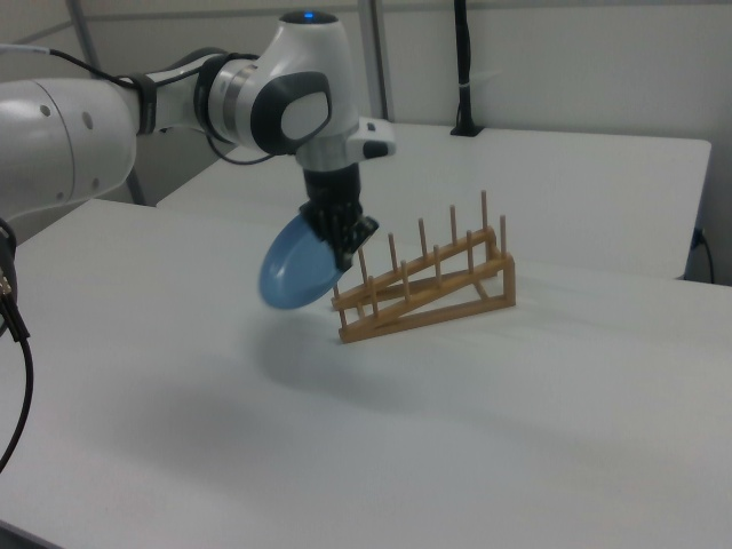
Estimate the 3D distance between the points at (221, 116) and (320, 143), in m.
0.129
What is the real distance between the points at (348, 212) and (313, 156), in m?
0.100
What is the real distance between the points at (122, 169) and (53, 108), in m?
0.079
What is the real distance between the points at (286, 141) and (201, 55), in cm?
15.7
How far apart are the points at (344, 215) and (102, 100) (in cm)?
39.3
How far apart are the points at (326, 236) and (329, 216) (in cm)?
4.5
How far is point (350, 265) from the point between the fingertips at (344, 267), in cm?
1.8
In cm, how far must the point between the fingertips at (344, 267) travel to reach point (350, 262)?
2.2
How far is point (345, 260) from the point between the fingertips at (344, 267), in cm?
2.4
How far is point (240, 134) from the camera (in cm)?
76.8
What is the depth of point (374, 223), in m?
0.931
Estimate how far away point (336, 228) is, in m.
0.949
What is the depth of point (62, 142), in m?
0.571
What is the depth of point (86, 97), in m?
0.592
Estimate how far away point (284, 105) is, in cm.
74.4
